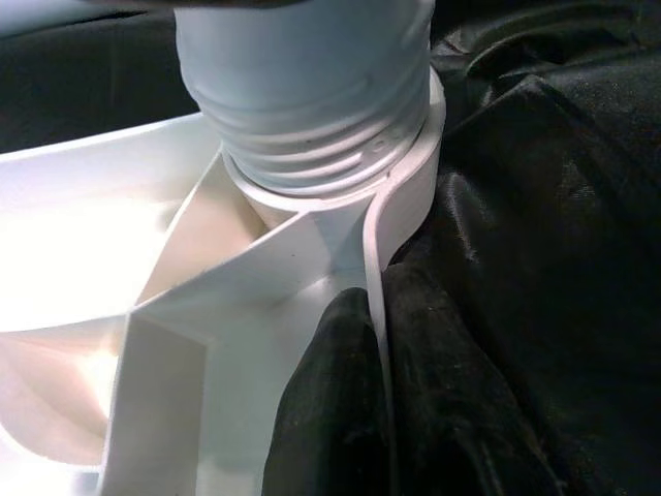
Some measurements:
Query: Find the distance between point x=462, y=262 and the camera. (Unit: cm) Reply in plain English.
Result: Along the camera's viewing axis, point x=462, y=262 is 11.0 centimeters out.
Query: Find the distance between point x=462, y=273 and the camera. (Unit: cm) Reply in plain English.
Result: Along the camera's viewing axis, point x=462, y=273 is 10.9 centimeters out.
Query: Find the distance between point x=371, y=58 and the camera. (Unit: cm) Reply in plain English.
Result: Along the camera's viewing axis, point x=371, y=58 is 7.1 centimeters out.
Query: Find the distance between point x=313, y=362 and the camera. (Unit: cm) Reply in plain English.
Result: Along the camera's viewing axis, point x=313, y=362 is 6.6 centimeters out.
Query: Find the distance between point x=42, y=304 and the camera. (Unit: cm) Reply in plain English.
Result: Along the camera's viewing axis, point x=42, y=304 is 16.1 centimeters out.
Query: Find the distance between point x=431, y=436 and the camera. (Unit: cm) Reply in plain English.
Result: Along the camera's viewing axis, point x=431, y=436 is 5.5 centimeters out.
